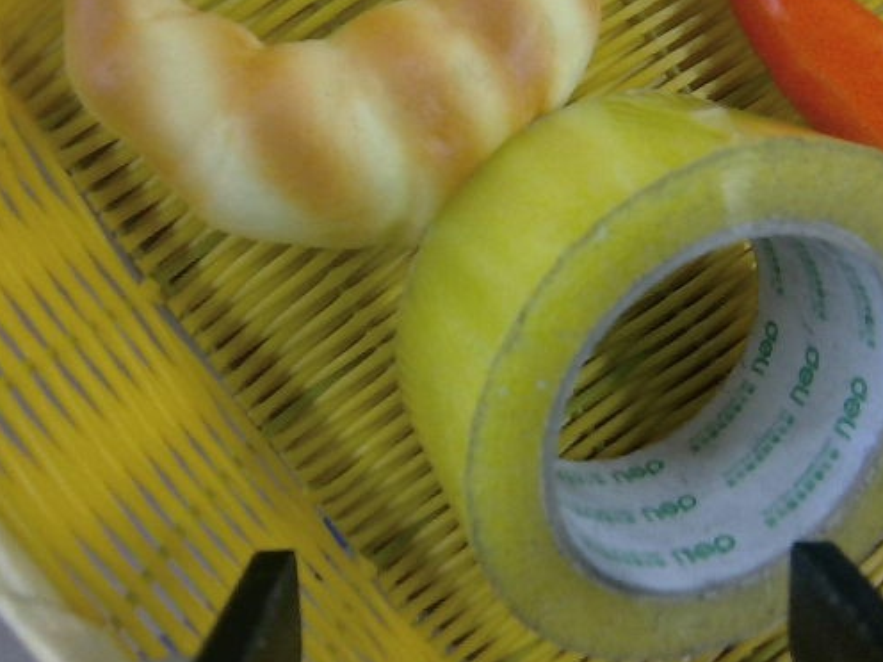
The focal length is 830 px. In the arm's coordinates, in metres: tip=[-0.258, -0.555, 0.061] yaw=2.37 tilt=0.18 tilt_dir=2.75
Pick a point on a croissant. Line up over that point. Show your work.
Croissant: pixel (333, 107)
Spot straight below the gripper: (538, 567)
Offset right in the picture ~ -0.037 m
Offset up in the picture ~ 0.090 m
Picture right, in the arm's axes = (cos(yaw), sin(yaw)) = (cos(2.37), sin(2.37)) = (-0.717, 0.697)
Picture up, in the arm's axes = (-sin(yaw), cos(yaw)) = (-0.697, -0.717)
Move = offset right * picture right + offset up * picture up = -0.037 * (-0.717, 0.697) + 0.090 * (-0.697, -0.717) = (-0.036, -0.090) m
Goal = tip + move = (-0.258, -0.555) + (-0.036, -0.090) = (-0.294, -0.645) m
Length of the move = sqrt((-0.036)**2 + (-0.090)**2) = 0.097 m
Lined up before the move (within 0.02 m)? 0.097 >= 0.02, so no
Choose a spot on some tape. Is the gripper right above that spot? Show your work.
Tape: pixel (688, 376)
Spot straight below the gripper: (538, 567)
Offset right in the picture ~ 0.055 m
Offset up in the picture ~ 0.025 m
Picture right, in the arm's axes = (cos(yaw), sin(yaw)) = (cos(2.37), sin(2.37)) = (-0.717, 0.697)
Picture up, in the arm's axes = (-sin(yaw), cos(yaw)) = (-0.697, -0.717)
Move = offset right * picture right + offset up * picture up = 0.055 * (-0.717, 0.697) + 0.025 * (-0.697, -0.717) = (-0.057, 0.020) m
Goal = tip + move = (-0.258, -0.555) + (-0.057, 0.020) = (-0.315, -0.535) m
Length of the move = sqrt((-0.057)**2 + 0.020**2) = 0.060 m
Lined up (within 0.02 m)? 0.060 >= 0.02, so no
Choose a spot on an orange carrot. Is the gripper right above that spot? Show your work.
Orange carrot: pixel (866, 73)
Spot straight below the gripper: (538, 567)
Offset right in the picture ~ 0.090 m
Offset up in the picture ~ 0.101 m
Picture right, in the arm's axes = (cos(yaw), sin(yaw)) = (cos(2.37), sin(2.37)) = (-0.717, 0.697)
Picture up, in the arm's axes = (-sin(yaw), cos(yaw)) = (-0.697, -0.717)
Move = offset right * picture right + offset up * picture up = 0.090 * (-0.717, 0.697) + 0.101 * (-0.697, -0.717) = (-0.135, -0.010) m
Goal = tip + move = (-0.258, -0.555) + (-0.135, -0.010) = (-0.393, -0.565) m
Length of the move = sqrt((-0.135)**2 + (-0.010)**2) = 0.135 m
Lined up (within 0.02 m)? 0.135 >= 0.02, so no
